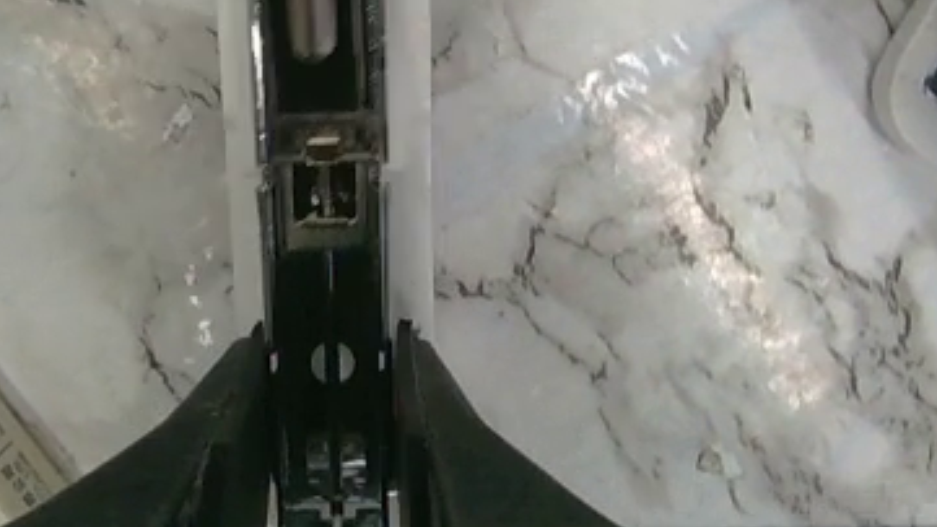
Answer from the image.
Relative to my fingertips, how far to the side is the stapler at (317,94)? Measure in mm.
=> left: 1 millimeter
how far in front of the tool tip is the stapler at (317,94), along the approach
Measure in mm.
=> 12 millimeters
